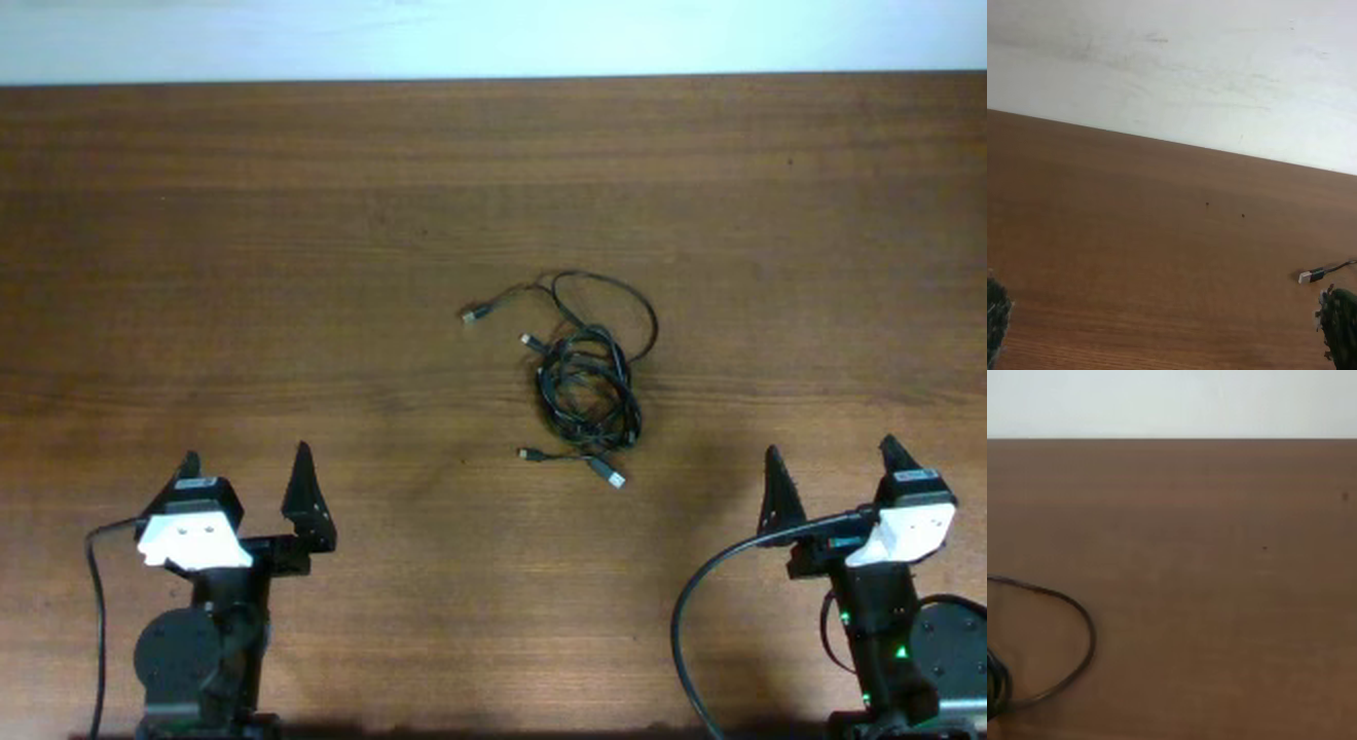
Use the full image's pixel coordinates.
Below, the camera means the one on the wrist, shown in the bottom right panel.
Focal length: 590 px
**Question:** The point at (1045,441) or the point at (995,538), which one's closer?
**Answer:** point at (995,538)

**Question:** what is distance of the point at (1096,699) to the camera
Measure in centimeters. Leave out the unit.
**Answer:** 33.5

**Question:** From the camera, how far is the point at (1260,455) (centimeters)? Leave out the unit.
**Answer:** 57.5

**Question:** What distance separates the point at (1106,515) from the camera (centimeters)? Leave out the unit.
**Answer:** 50.3

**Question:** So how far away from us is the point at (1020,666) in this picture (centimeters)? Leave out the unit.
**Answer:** 36.3

